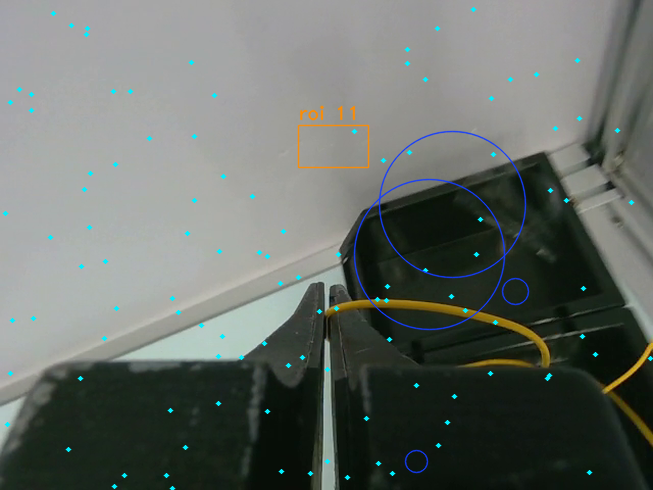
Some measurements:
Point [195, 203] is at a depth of 0.323 meters.
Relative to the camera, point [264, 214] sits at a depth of 0.355 meters.
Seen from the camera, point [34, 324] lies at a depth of 0.409 meters.
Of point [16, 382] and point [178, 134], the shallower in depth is point [178, 134].
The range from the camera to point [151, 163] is 0.280 meters.
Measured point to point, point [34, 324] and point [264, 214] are 0.277 meters apart.
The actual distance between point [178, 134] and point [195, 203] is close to 0.071 meters.
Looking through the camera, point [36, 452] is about 0.030 meters away.
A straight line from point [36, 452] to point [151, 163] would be 0.281 meters long.
